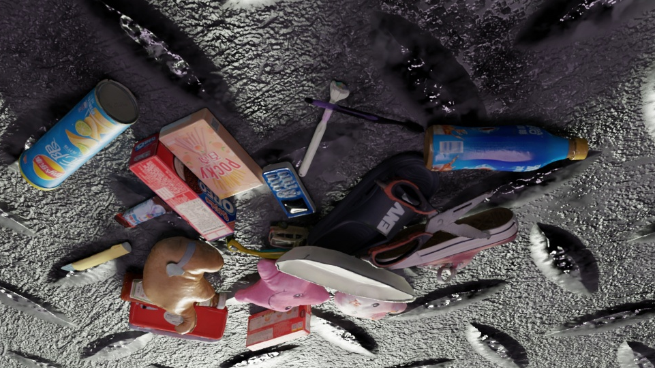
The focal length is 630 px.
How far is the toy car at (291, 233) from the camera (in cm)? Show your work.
Opposite edges: (268, 234), (308, 234)
Physical size across the line of sight ≈ 7.0 cm
Size in the image = 308 - 268 = 40 px
Distance = focal length × physical size / size in the image = 630 × 7.0 / 40 = 110.2 cm
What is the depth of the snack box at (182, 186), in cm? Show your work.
Opposite edges: (135, 143), (232, 233)
Physical size across the line of sight ≈ 20.9 cm
Size in the image = √((232 - 135)² + (233 - 143)²) = 132 px
Distance = focal length × physical size / size in the image = 630 × 20.9 / 132 = 99.8 cm
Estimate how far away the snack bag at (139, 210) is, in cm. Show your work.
Opposite edges: (119, 223), (165, 202)
Physical size across the line of sight ≈ 8.6 cm
Size in the image = √((165 - 119)² + (223 - 202)²) = 51 px
Distance = focal length × physical size / size in the image = 630 × 8.6 / 51 = 106.2 cm
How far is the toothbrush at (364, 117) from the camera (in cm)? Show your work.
Opposite edges: (306, 102), (423, 129)
Physical size across the line of sight ≈ 16.7 cm
Size in the image = √((423 - 306)² + (129 - 102)²) = 120 px
Distance = focal length × physical size / size in the image = 630 × 16.7 / 120 = 87.7 cm
